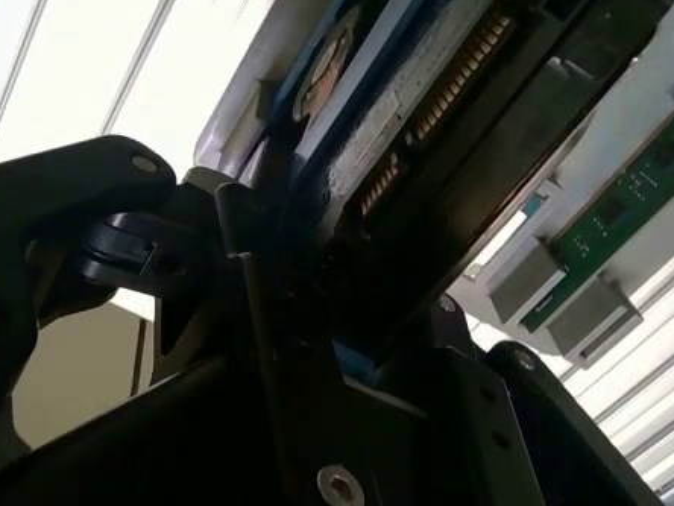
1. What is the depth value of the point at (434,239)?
Looks like 0.11 m.
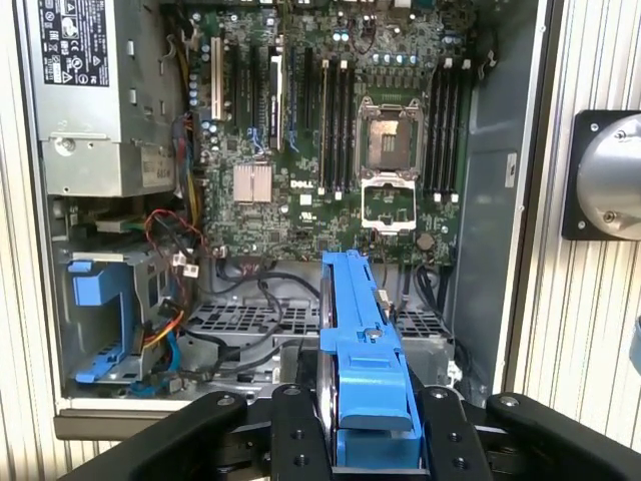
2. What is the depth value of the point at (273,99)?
Looks like 0.39 m.
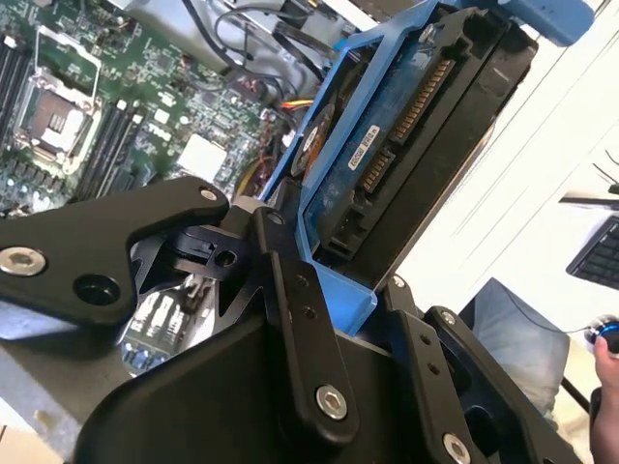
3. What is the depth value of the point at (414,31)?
Looks like 0.13 m.
